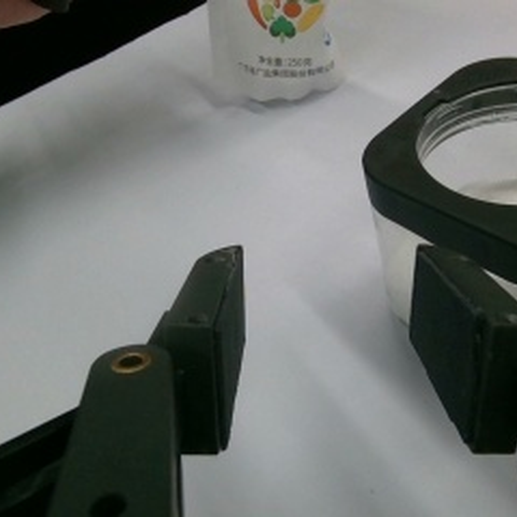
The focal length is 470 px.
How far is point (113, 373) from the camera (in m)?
0.069
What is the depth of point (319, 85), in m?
0.325
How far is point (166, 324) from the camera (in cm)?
7.6
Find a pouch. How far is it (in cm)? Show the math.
Position in the image: (278, 50)
Endpoints: (212, 50), (337, 50)
Span in the image = 337 - 212 = 125 px
True span ~ 8.5 cm
Distance from the camera = focal length * true span / span in the image = 470 * 8.5 / 125 = 32.0 cm
